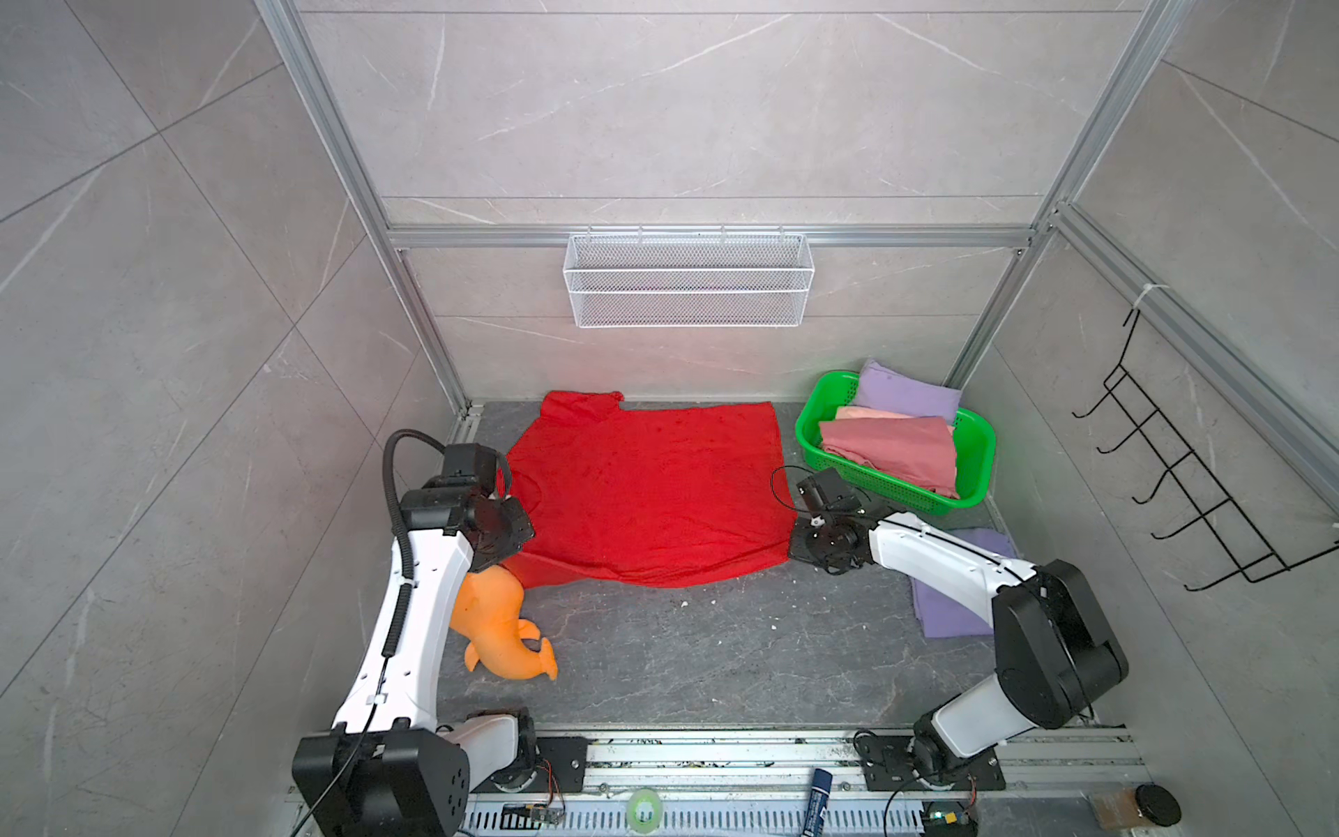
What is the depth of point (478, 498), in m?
0.56
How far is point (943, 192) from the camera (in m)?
0.89
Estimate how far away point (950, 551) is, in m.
0.55
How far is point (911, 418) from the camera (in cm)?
107.3
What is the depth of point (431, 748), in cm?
39.5
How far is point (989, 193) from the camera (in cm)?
89.6
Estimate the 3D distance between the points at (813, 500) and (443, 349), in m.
0.87
